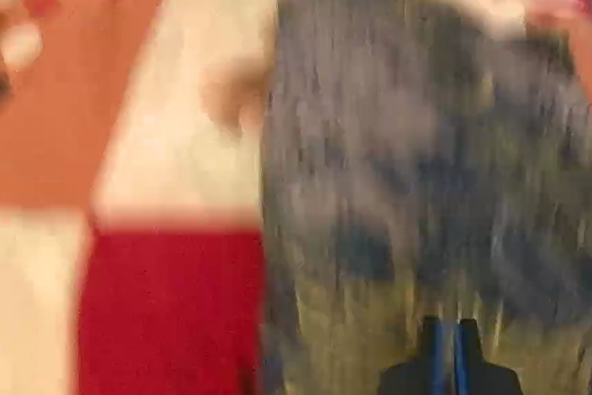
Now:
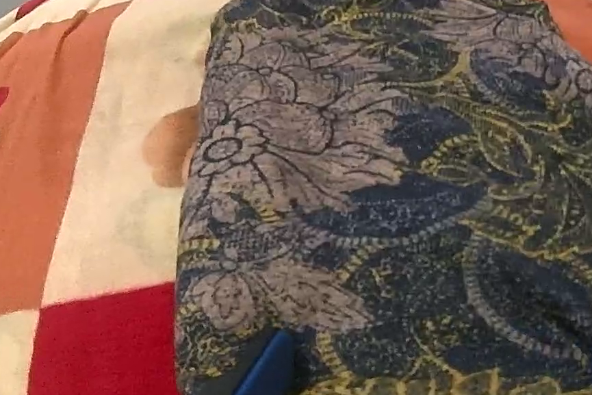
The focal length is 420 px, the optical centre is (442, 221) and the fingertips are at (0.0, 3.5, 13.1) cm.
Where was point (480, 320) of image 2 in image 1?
[482, 287]
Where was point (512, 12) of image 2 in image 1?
[530, 50]
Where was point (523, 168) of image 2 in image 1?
[523, 182]
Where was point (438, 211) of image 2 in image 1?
[456, 203]
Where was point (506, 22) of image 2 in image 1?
[527, 60]
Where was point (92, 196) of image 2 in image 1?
[147, 125]
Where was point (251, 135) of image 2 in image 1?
[315, 114]
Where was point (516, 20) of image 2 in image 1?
[533, 59]
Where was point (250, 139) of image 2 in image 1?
[314, 117]
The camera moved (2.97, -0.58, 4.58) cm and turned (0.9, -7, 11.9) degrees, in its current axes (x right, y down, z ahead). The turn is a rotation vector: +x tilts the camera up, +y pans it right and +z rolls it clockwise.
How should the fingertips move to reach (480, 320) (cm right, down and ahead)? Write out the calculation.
Same point in image 1: (482, 287)
Lens distortion: small
Corrected for the turn = (482, 287) rotated by (-0.9, 7, -11.9) degrees = (548, 280)
Disparity in x = 548 - 480 = 68 px
Pixels from centre = 548 - 442 = 106 px
Depth = (focal length * move right - pixels from centre * move ahead) / disparity = (420 * 2.97 - 106 * 4.58) / 68 = (1247.4 - 485.48) / 68 = 761.92 / 68 = 11.2 cm
Right of the camera = (x - centre x) * depth / focal length = (480 - 442) * 11.2 / 420 = 1.0 cm
Down from the camera = (y - centre y) * depth / focal length = (320 - 221) * 11.2 / 420 = 2.6 cm
Offset = (right, down, depth) - fingertips = (1.0, 2.6, 11.2) - (0.0, 3.5, 13.1) = (1.0, -0.9, -1.9) cm
Would closing now pinch that exact spot? maybe
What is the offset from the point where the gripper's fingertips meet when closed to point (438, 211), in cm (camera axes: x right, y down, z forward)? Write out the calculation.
Same point in image 1: (456, 203)
Lens distortion: small
Corrected for the turn = (456, 203) rotated by (-0.9, 7, -11.9) degrees = (504, 202)
Disparity in x = 504 - 438 = 66 px
Pixels from centre = 504 - 442 = 62 px
Depth = (focal length * move right - pixels from centre * move ahead) / disparity = (420 * 2.97 - 62 * 4.58) / 66 = (1247.4 - 283.96) / 66 = 963.44 / 66 = 14.6 cm
Right of the camera = (x - centre x) * depth / focal length = (438 - 442) * 14.6 / 420 = -0.1 cm
Down from the camera = (y - centre y) * depth / focal length = (211 - 221) * 14.6 / 420 = -0.3 cm
Offset = (right, down, depth) - fingertips = (-0.1, -0.3, 14.6) - (0.0, 3.5, 13.1) = (-0.1, -3.8, 1.5) cm
Would closing now pinch that exact spot? no
